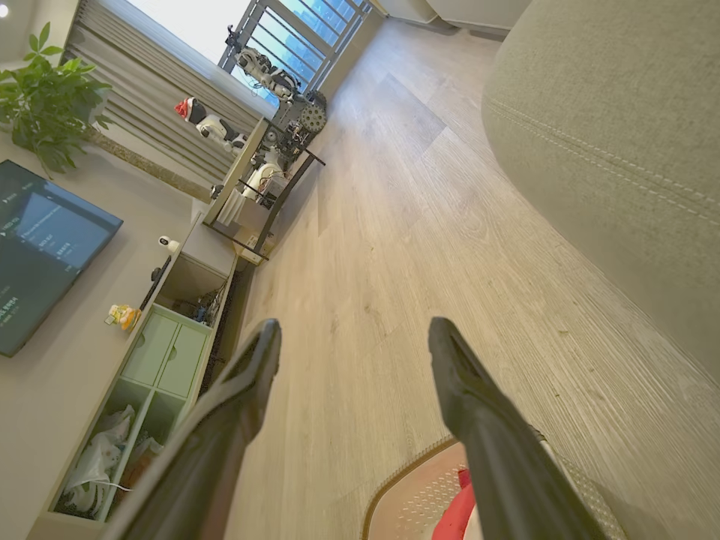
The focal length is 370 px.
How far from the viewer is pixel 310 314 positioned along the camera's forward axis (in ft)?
4.80

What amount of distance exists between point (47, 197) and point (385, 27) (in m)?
2.78

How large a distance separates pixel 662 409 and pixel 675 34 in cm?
41.5

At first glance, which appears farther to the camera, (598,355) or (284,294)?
(284,294)

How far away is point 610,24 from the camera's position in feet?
0.86

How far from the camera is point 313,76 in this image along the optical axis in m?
3.75

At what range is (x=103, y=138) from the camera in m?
2.99

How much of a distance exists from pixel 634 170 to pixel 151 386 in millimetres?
1797

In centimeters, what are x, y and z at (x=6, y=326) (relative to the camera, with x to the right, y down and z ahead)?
(-166.2, 26.7, 169.0)

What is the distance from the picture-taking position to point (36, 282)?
1920 millimetres

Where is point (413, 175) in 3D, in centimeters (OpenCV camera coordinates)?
(18.4, -32.0, 129.7)

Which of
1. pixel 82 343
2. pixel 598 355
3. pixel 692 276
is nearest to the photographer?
pixel 692 276

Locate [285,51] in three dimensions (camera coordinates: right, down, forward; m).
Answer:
(-0.726, -2.125, 3.629)

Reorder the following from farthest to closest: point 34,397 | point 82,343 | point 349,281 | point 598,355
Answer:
point 82,343 → point 34,397 → point 349,281 → point 598,355

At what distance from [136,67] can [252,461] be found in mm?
3694

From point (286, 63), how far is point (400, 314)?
140.61 inches

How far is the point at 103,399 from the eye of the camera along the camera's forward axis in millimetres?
1475

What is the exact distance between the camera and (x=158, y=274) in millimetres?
2248

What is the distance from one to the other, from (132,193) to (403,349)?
9.526 feet

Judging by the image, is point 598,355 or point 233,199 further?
point 233,199

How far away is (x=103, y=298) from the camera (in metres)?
2.14

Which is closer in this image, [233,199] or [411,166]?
[411,166]

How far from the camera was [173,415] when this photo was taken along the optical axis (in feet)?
5.45
